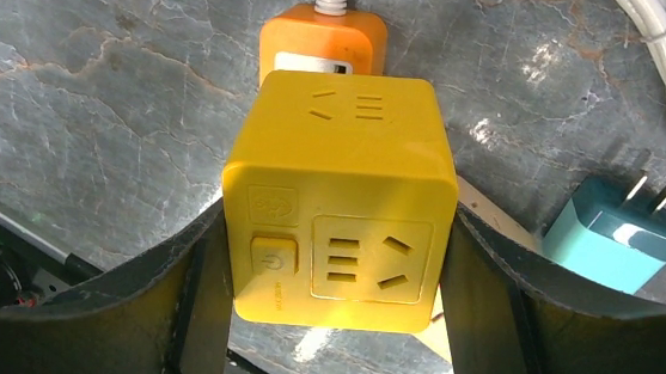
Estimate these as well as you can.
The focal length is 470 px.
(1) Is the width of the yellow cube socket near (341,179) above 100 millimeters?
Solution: no
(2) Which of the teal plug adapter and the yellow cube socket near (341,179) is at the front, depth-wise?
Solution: the yellow cube socket
